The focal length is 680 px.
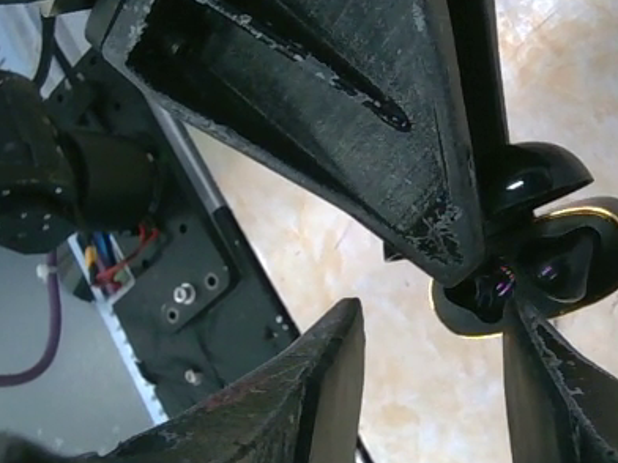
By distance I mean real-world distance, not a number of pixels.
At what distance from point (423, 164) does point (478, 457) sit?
0.883 ft

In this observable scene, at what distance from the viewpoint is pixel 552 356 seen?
0.330ft

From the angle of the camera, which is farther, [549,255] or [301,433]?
[549,255]

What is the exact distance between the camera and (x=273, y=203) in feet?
1.410

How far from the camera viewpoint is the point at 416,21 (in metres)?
0.116

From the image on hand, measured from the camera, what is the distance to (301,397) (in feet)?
0.304

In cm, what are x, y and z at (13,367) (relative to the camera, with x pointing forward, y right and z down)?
(56.7, -21.6, 10.2)

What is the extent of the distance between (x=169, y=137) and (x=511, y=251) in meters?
0.358

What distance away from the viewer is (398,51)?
0.405ft

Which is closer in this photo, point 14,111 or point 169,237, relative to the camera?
point 14,111

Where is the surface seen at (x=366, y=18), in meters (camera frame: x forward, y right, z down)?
(0.124, 0.011, -0.039)

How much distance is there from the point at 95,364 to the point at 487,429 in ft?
0.956

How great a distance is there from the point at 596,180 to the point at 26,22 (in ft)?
1.436

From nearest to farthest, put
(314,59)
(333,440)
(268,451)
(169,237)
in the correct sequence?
(268,451) → (333,440) → (314,59) → (169,237)

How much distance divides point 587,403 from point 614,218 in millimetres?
66

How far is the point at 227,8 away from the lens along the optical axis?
0.126m

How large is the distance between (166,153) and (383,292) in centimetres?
17.6

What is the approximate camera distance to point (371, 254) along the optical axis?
1.282 feet

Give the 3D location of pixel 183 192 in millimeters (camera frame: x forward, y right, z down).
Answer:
(459, -77, -25)

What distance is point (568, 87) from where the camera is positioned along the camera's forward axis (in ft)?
1.057

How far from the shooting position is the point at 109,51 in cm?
13.4

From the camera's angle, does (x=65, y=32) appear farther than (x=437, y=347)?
Yes

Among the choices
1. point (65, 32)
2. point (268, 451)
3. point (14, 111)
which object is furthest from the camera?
point (65, 32)
